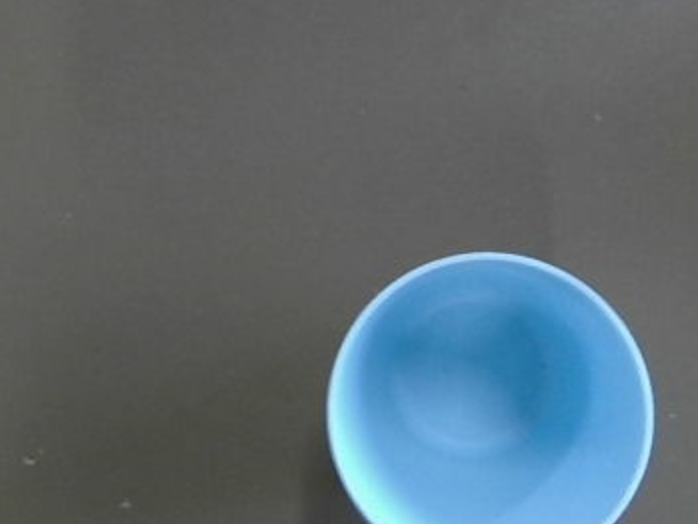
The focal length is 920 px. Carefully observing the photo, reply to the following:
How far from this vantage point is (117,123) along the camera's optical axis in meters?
0.314

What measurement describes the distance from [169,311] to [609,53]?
16.9cm

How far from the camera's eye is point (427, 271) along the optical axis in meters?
0.221

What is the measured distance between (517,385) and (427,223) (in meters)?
0.060

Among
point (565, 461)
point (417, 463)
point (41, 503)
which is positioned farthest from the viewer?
point (41, 503)

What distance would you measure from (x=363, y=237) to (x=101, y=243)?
3.50 inches

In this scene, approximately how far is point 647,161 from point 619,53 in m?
0.037

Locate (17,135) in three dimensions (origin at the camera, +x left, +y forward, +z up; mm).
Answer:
(114, 317, 44)

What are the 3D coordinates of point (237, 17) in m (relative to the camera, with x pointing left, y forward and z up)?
(0.038, 0.310, 0.083)

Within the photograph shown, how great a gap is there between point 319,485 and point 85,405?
0.083 meters

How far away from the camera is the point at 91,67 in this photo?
0.314 m

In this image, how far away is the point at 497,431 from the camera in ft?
0.991

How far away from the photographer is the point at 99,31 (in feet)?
1.031

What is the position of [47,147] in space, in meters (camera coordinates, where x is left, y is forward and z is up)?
(0.103, 0.316, 0.039)

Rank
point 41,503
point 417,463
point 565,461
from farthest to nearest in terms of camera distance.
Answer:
point 41,503, point 417,463, point 565,461

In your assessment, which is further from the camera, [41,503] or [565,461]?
[41,503]

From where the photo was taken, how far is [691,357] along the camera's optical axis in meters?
0.298

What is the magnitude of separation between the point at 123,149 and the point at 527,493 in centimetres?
17.1

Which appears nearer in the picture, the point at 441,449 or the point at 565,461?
the point at 565,461

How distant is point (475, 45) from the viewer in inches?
11.95

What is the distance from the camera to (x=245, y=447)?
0.311m

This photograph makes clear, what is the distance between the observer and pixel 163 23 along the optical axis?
12.30 inches

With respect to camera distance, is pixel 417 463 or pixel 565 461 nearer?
pixel 565 461
